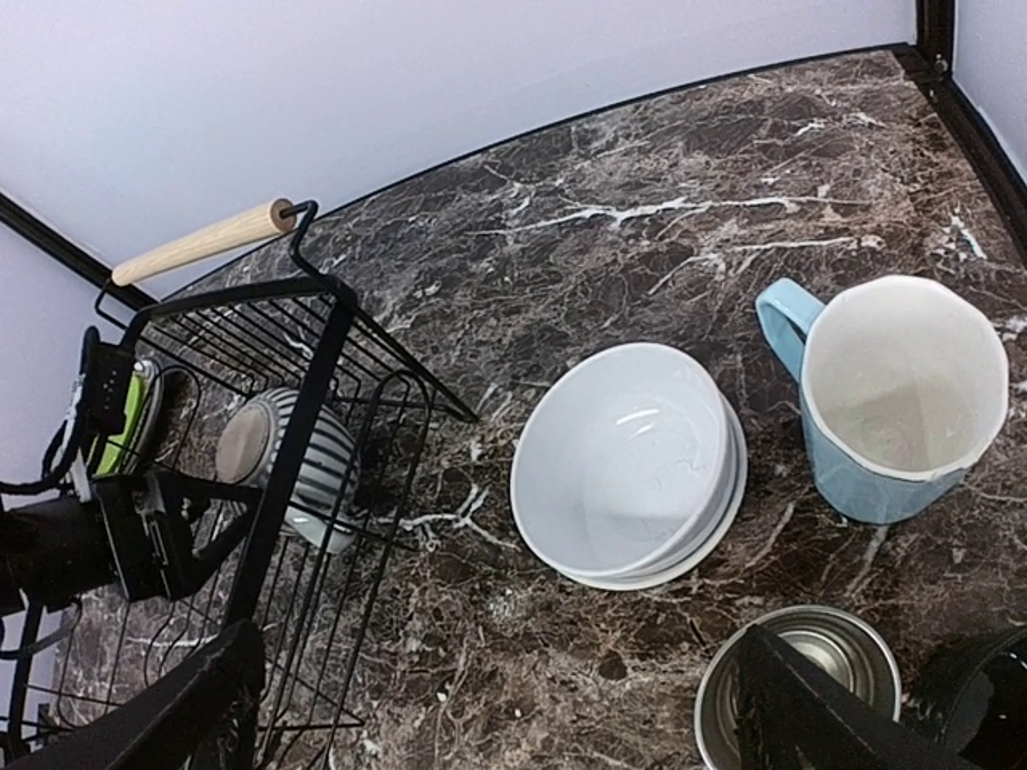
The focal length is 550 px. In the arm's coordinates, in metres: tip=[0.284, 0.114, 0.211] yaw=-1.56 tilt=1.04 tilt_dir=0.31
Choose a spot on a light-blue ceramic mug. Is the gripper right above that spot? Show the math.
Light-blue ceramic mug: at (896, 364)
Spot straight below the gripper: (682, 659)
Gap right in the image ~ 0.131 m
Gap up in the image ~ 0.111 m
Image right, in the arm's axes = (cos(yaw), sin(yaw)) = (cos(-1.56), sin(-1.56)) = (0.011, -1.000)
Image up, in the arm's axes = (-sin(yaw), cos(yaw)) = (1.000, 0.011)
Move = gap right * image right + gap up * image up = 0.131 * (0.011, -1.000) + 0.111 * (1.000, 0.011) = (0.112, -0.130) m
Goal = tip + move = (0.284, 0.114) + (0.112, -0.130) = (0.396, -0.016) m
Length of the move = sqrt(0.112**2 + (-0.130)**2) = 0.172 m
Lined up (within 0.02 m)? 0.172 >= 0.02, so no
